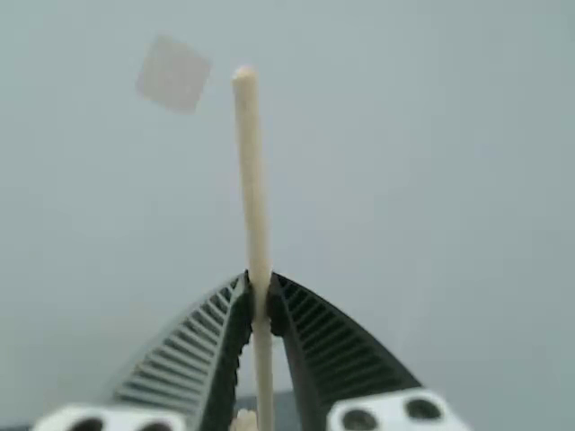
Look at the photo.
I need to know if pixel (539,54) is closer than 100 centimeters to the camera.
Yes.
distance from pixel (539,54) to pixel (276,18) in centimeters?
The distance from pixel (539,54) to pixel (276,18) is 28.8 centimeters.
Does pixel (370,388) lie farther from the camera than pixel (276,18)?
No.
what is distance of pixel (212,329) to the camera
Answer in centimeters.
In camera coordinates, pixel (212,329) has a depth of 10.1 centimeters.
What is the depth separation between pixel (200,367) and pixel (495,40), the farther of the two in centimeters?
How much farther pixel (495,40) is than pixel (200,367) from the camera: 32.5 centimeters.
Where along the depth axis is pixel (504,177), counting from the camera in centimeters?
From the look of it, pixel (504,177) is 44.0 centimeters from the camera.
If you measured straight from pixel (495,40) to pixel (370,388) with a ruler, what would you get in centimeters?
Taking depth into account, pixel (495,40) and pixel (370,388) are 44.0 centimeters apart.
